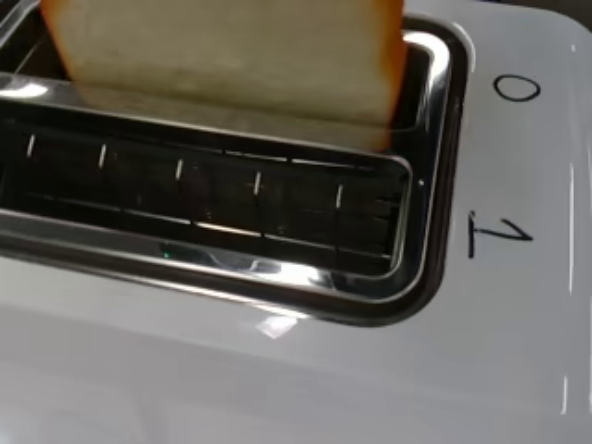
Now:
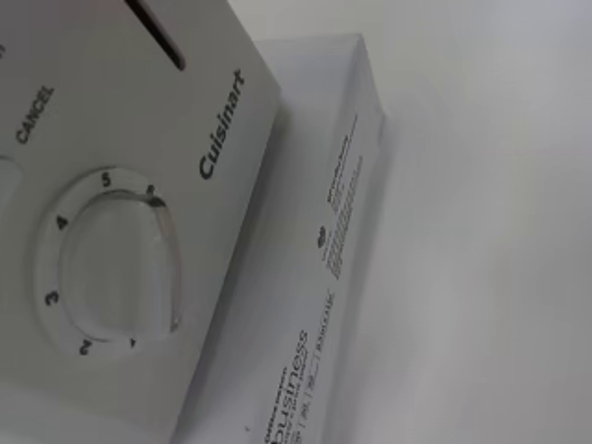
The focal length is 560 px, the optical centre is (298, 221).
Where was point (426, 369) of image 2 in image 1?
out of view
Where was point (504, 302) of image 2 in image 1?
out of view
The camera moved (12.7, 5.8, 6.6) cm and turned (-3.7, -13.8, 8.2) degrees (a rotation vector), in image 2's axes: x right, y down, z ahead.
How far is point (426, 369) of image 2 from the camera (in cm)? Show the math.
In image 1: out of view, so can't triangulate
Estimated depth ≈ 22.4 cm
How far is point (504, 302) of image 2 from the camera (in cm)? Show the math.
In image 1: out of view, so can't triangulate
Estimated depth ≈ 22.6 cm
